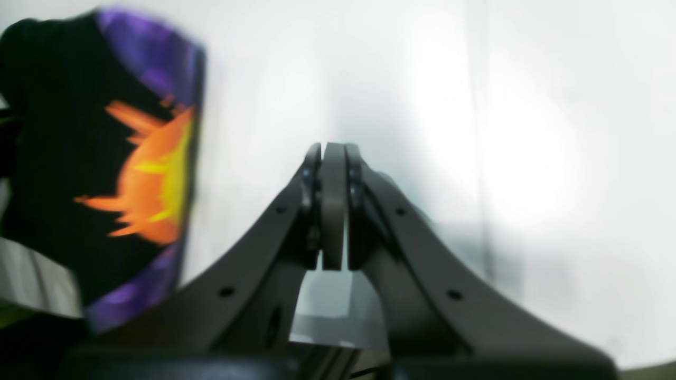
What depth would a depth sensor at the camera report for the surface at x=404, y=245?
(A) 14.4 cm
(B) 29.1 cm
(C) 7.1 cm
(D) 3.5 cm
C
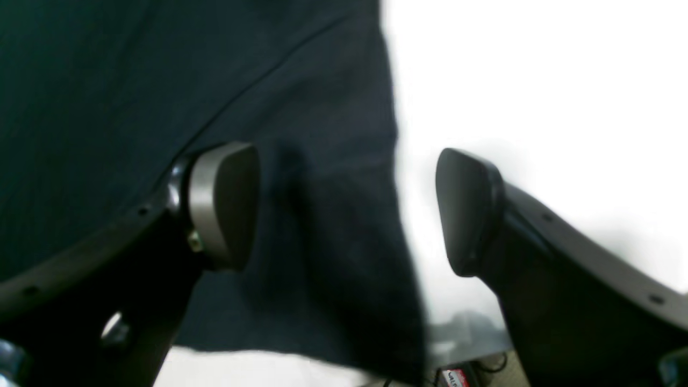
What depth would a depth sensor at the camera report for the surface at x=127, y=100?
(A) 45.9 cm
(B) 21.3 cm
B
